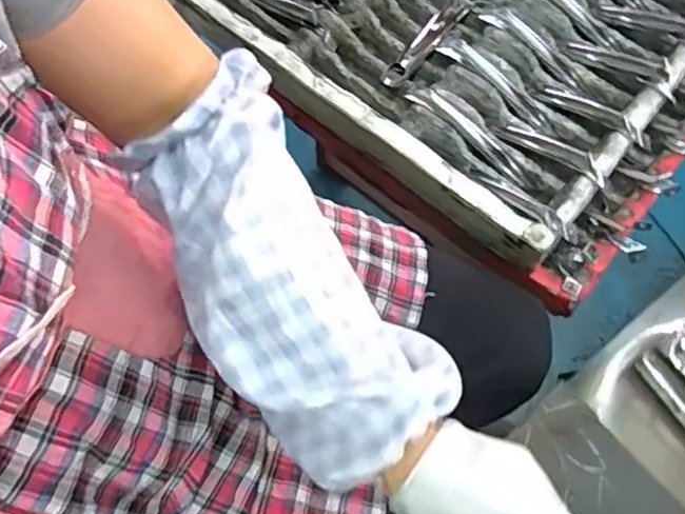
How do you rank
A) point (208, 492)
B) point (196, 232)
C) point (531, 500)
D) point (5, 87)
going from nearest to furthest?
point (5, 87) → point (531, 500) → point (196, 232) → point (208, 492)

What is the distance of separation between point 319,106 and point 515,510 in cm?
47.7

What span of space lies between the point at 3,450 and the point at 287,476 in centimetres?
19.2

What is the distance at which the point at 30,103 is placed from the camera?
277 millimetres

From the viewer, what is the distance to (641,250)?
2.267 feet

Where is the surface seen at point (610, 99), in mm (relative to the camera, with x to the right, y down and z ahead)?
(300, -176, 675)

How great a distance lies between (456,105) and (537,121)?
9.5 cm

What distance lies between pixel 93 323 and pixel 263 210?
12.7cm

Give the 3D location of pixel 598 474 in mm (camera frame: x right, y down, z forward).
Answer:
(163, 134, 420)

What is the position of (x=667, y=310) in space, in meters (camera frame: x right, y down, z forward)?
(0.231, 0.036, 0.448)

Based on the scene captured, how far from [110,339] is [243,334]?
0.09 m

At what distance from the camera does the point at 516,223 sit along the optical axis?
608 millimetres

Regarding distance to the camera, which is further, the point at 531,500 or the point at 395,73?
the point at 395,73

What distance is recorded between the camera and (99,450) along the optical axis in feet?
1.36

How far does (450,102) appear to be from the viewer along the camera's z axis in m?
0.66

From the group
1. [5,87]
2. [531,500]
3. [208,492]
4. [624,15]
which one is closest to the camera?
[5,87]

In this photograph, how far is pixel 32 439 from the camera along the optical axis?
0.38 m

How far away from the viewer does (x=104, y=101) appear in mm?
360

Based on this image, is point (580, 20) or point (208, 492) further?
point (580, 20)

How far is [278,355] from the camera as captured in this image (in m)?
0.38

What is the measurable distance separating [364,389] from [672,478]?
0.21 metres

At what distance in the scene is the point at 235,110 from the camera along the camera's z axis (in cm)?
36.4
